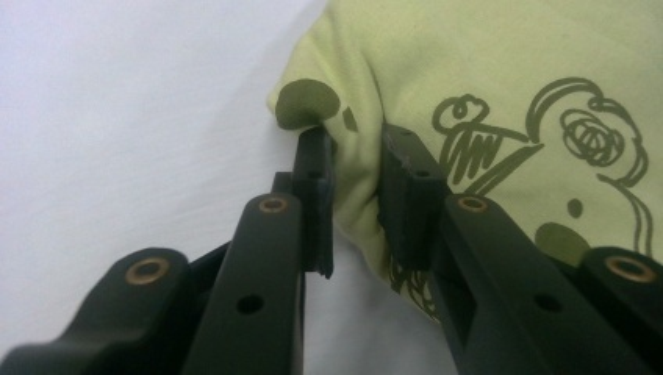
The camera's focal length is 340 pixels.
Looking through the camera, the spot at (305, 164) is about 0.090 m away.
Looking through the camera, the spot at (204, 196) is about 0.118 m away.
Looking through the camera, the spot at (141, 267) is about 0.063 m away.
